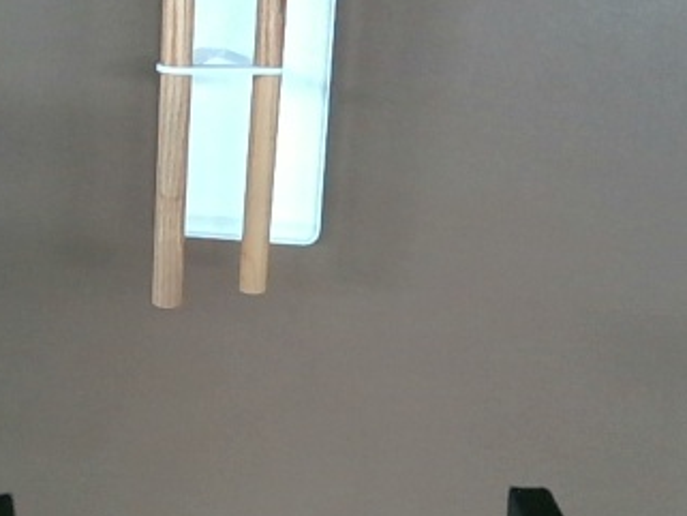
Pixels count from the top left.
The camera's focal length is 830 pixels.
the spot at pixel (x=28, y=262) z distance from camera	54.8 cm.
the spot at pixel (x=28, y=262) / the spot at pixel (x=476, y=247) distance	29.7 cm.
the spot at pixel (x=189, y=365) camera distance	57.0 cm.
